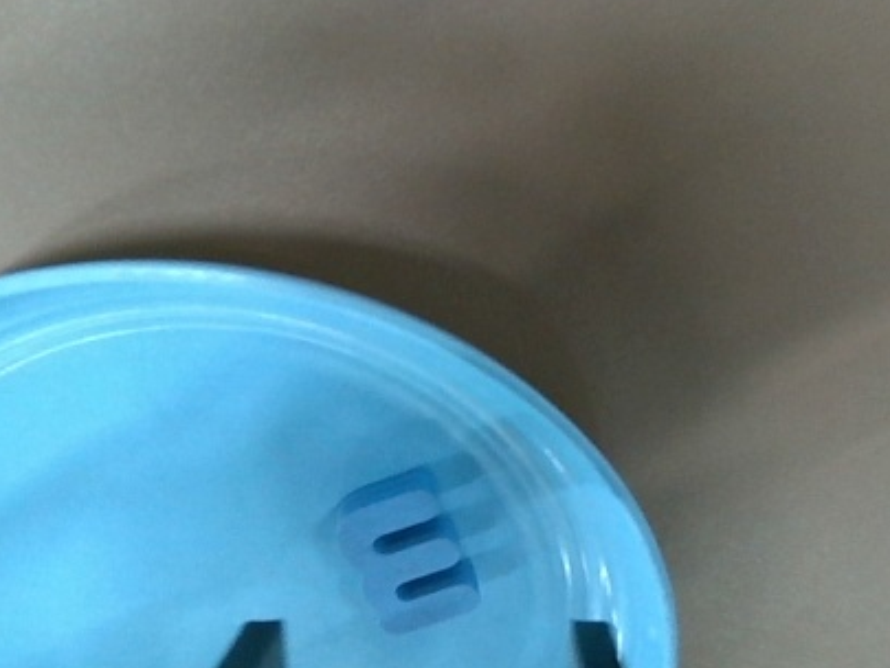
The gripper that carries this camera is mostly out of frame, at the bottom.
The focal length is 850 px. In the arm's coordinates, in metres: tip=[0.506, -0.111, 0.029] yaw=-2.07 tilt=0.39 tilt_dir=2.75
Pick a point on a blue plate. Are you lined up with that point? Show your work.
Blue plate: at (9, 462)
Where the gripper would land: (426, 569)
Error right in the image ~ -0.083 m
Error up in the image ~ 0.032 m
Image right, in the arm's axes = (cos(yaw), sin(yaw)) = (cos(-2.07), sin(-2.07)) = (-0.479, -0.878)
Image up, in the arm's axes = (-sin(yaw), cos(yaw)) = (0.878, -0.479)
Move = error right * image right + error up * image up = -0.083 * (-0.479, -0.878) + 0.032 * (0.878, -0.479) = (0.068, 0.058) m
New position = tip + move = (0.506, -0.111) + (0.068, 0.058) = (0.574, -0.053) m
Length of the move = sqrt(0.068**2 + 0.058**2) = 0.089 m
Lined up (within 0.02 m)? 0.089 >= 0.02, so no
